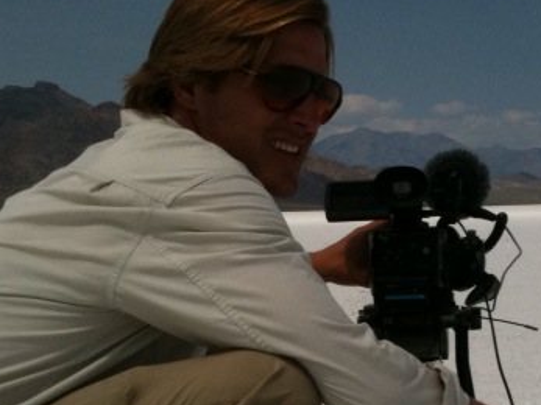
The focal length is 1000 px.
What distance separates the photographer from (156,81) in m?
1.56

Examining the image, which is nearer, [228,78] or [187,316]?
[187,316]

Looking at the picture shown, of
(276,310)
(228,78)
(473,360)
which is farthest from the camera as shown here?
(473,360)

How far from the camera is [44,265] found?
1319 mm

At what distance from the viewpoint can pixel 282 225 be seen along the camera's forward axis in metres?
1.29

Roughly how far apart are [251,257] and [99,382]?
0.28 m

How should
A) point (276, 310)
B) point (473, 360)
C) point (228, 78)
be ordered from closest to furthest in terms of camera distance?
1. point (276, 310)
2. point (228, 78)
3. point (473, 360)

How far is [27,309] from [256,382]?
325 millimetres

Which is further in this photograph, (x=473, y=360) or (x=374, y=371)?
(x=473, y=360)

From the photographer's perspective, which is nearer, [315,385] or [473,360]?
[315,385]

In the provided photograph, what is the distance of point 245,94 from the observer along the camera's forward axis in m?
1.54

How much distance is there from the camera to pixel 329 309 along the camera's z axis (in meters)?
1.24

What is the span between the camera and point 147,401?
125 cm

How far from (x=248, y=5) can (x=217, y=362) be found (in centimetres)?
55

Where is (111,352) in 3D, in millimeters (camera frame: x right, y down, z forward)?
(-215, 206, 1385)

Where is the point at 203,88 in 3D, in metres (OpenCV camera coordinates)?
(-0.10, -0.17, 1.54)

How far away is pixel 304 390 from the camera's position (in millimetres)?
1230

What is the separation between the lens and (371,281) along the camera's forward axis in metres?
1.64

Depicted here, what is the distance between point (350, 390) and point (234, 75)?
0.53m

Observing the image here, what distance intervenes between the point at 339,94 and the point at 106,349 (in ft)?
1.83

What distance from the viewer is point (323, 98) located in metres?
1.60

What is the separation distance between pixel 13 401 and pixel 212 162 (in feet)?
1.33

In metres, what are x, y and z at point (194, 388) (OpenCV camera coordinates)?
(-0.09, 0.23, 1.23)
